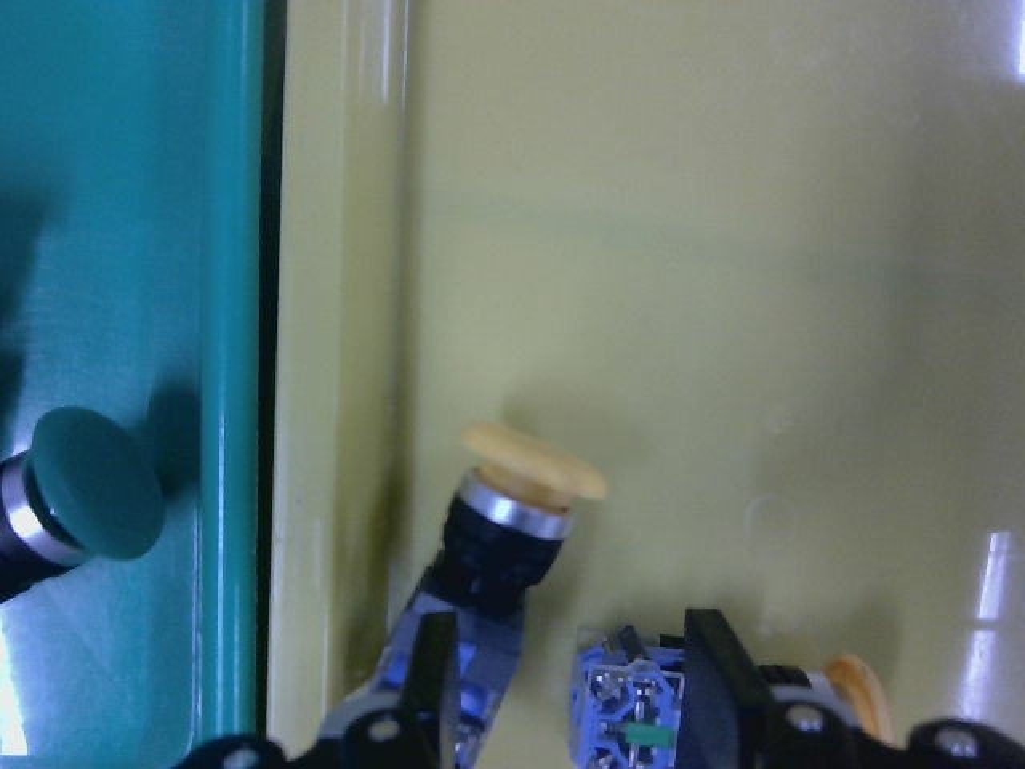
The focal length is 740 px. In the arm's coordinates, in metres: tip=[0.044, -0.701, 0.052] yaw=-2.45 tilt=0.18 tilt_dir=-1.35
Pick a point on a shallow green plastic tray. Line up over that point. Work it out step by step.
Shallow green plastic tray: at (130, 100)
Going straight down, the gripper lands at: (545, 601)
Error right in the image ≈ -0.106 m
Error up in the image ≈ 0.135 m
Image right, in the arm's axes = (cos(yaw), sin(yaw)) = (cos(-2.45), sin(-2.45)) = (-0.770, -0.638)
Image up, in the arm's axes = (-sin(yaw), cos(yaw)) = (0.638, -0.770)
Move = error right × image right + error up × image up = -0.106 × (-0.770, -0.638) + 0.135 × (0.638, -0.770) = (0.168, -0.036) m
Goal = tip + move = (0.044, -0.701) + (0.168, -0.036) = (0.212, -0.737) m
Distance to move = √(0.168² + (-0.036)²) = 0.172 m
Lined up before the move (within 0.02 m)? 0.172 ≥ 0.02, so no
